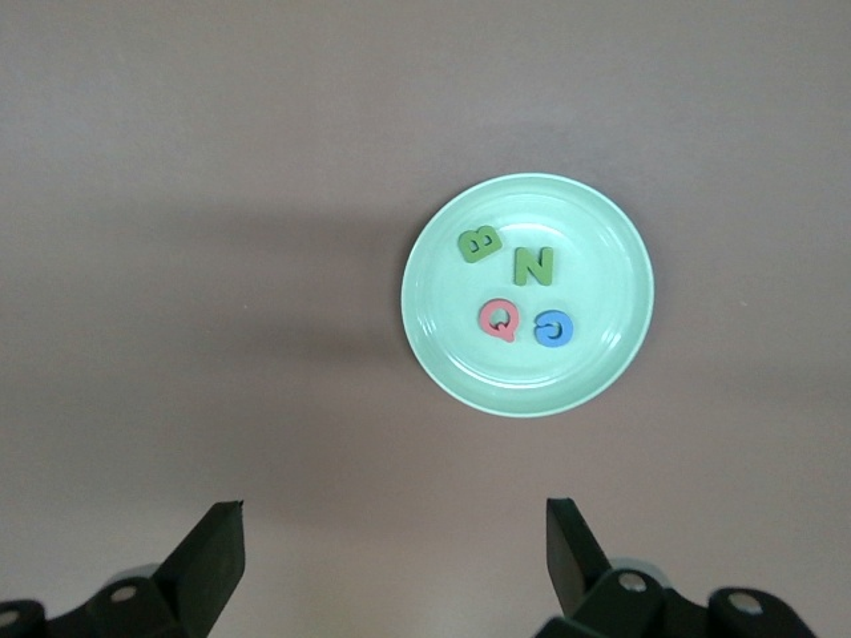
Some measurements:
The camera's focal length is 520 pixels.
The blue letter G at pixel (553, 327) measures 3 cm across.
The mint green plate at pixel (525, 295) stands 2 cm high.
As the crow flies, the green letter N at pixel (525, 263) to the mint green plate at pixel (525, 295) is 3 cm.
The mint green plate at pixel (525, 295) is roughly 20 cm across.
